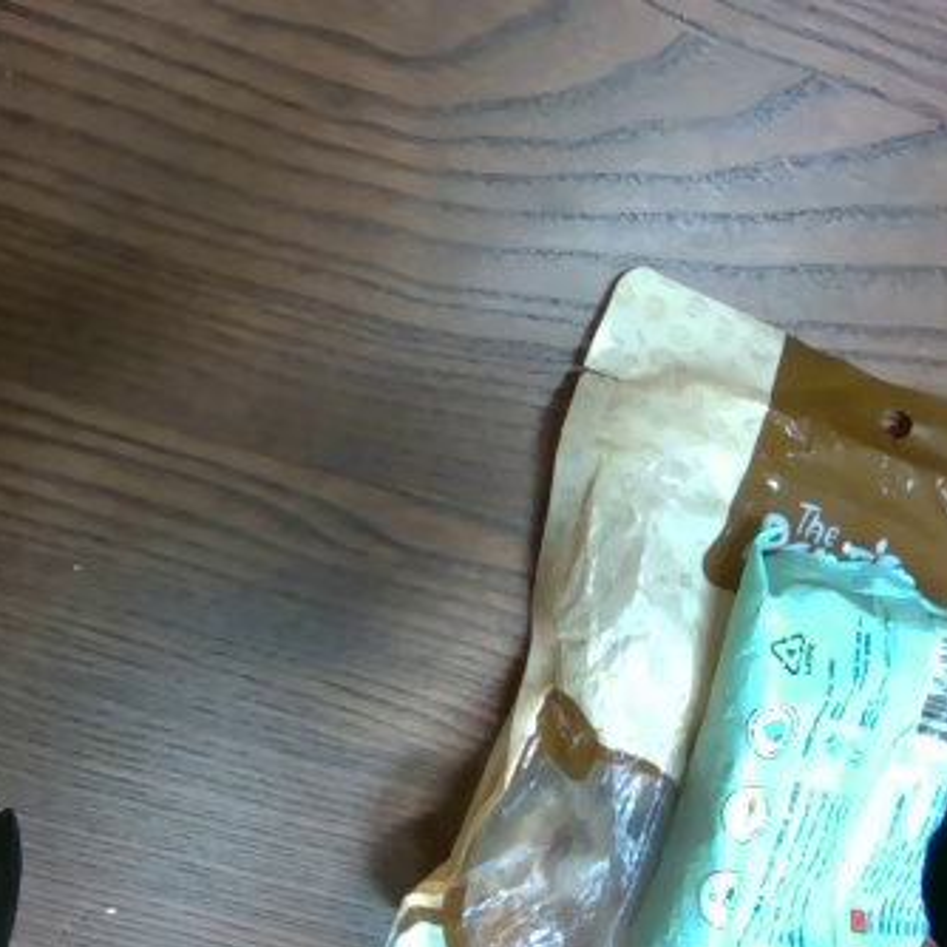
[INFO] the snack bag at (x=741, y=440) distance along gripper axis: 129 mm.
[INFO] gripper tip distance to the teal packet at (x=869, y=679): 146 mm.
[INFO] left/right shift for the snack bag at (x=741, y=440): 70 mm right.
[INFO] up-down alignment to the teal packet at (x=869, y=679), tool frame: 51 mm down.
